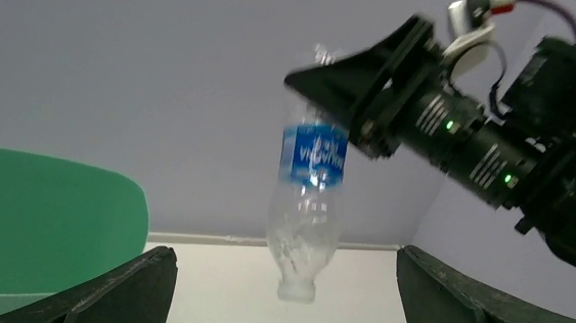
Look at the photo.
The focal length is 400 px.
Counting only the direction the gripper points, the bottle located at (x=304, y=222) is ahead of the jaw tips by 11.0 centimeters.
